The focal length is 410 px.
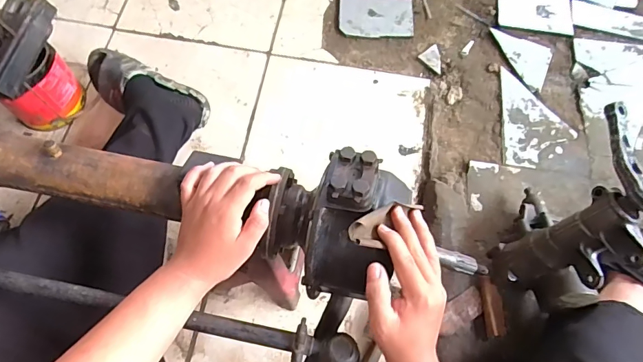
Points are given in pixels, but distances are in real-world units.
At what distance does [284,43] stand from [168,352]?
73.4cm

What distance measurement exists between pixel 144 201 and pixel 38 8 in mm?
532

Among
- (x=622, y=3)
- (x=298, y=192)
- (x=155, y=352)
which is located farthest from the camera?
(x=622, y=3)

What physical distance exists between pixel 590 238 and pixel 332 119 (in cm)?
54.7

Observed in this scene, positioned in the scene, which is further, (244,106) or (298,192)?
(244,106)

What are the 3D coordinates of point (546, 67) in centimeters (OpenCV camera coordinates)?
(53.1, -26.8, 99.6)

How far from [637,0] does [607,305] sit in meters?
0.852

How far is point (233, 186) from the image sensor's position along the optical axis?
48.3 cm

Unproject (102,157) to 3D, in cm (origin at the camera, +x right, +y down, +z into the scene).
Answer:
(-29.1, -3.1, 54.3)

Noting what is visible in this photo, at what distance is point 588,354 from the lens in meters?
0.600

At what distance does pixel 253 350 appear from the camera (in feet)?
2.514

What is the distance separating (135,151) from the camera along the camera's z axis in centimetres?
74.4

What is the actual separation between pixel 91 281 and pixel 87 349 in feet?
0.621

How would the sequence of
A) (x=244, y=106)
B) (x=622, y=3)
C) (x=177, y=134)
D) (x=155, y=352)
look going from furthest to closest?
(x=622, y=3), (x=244, y=106), (x=177, y=134), (x=155, y=352)

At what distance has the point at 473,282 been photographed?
79.0cm

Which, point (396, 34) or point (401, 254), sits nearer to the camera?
point (401, 254)

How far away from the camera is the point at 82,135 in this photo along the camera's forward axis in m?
0.928

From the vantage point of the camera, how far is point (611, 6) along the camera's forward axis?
3.586 feet

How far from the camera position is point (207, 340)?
0.770 m

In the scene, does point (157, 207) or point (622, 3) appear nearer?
point (157, 207)

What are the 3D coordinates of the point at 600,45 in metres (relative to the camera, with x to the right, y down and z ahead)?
(0.688, -0.334, 1.042)

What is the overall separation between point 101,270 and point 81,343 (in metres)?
0.186

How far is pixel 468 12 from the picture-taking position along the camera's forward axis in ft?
3.580
